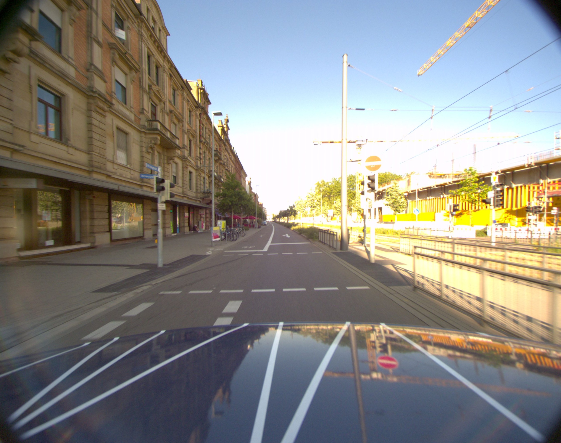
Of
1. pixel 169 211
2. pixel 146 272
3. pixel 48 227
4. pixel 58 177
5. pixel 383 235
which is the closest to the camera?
pixel 146 272

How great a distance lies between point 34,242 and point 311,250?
11838mm

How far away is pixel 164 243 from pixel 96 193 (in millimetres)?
4839

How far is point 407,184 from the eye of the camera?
4513 centimetres

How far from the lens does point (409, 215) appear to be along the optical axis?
105ft

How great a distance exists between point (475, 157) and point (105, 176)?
4259 centimetres

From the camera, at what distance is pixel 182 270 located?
714cm

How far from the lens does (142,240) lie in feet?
47.9

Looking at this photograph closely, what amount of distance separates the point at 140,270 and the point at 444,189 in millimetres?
43270

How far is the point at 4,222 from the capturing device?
7.03 m

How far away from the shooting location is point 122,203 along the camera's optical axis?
41.1 ft

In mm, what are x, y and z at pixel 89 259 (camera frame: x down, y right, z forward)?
(1533, -8229, 8448)

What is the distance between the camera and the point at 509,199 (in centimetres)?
2463

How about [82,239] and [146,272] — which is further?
[82,239]

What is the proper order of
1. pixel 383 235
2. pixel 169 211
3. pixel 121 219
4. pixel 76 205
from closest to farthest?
pixel 76 205, pixel 121 219, pixel 169 211, pixel 383 235

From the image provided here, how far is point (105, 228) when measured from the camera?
11290 mm

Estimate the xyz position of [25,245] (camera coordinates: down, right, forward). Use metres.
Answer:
(0.88, -10.45, 8.04)

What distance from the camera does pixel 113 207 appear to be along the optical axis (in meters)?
12.8

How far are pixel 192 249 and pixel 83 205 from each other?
230 inches

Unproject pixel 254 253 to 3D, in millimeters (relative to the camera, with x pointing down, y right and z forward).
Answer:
(1595, -1462, 10494)

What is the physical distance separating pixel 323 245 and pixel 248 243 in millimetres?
6575

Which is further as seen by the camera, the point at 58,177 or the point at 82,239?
the point at 82,239

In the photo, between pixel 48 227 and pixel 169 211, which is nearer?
pixel 48 227
